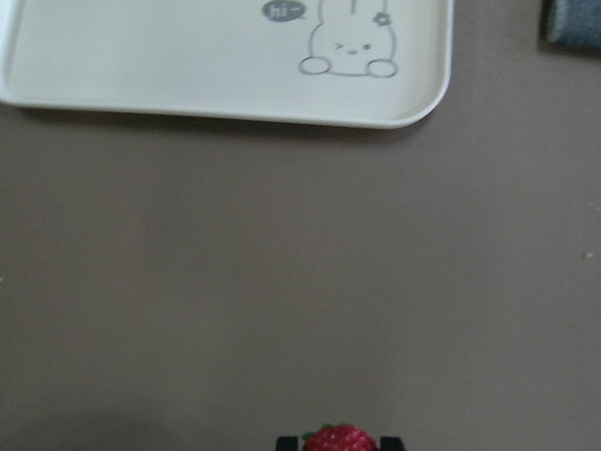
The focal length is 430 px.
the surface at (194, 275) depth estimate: 26.3 cm
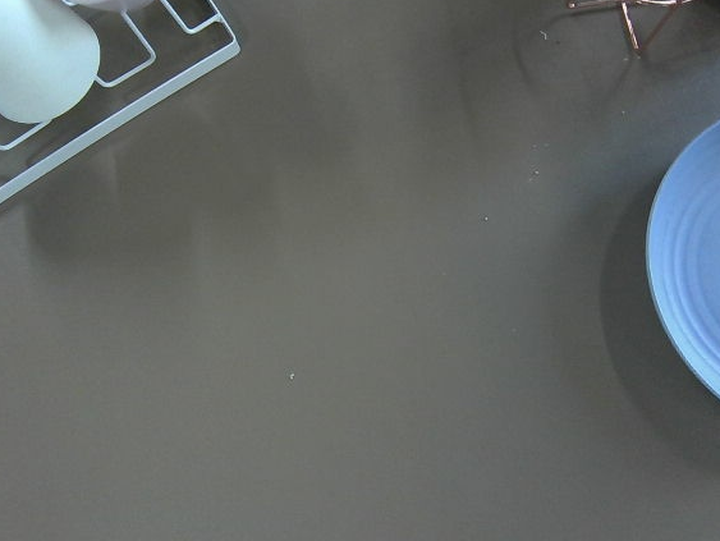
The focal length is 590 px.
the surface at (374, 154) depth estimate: 42.7 cm
